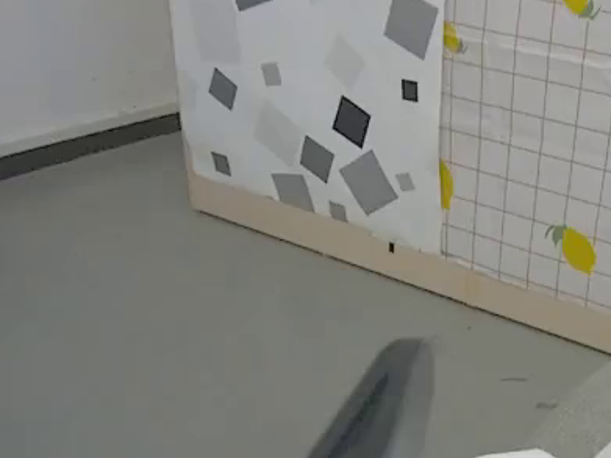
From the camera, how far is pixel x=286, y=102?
It's about 4.5 feet away.

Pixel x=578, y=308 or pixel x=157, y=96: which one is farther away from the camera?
Pixel x=157, y=96 sits farther back.

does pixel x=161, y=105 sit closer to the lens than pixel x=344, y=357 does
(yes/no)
no

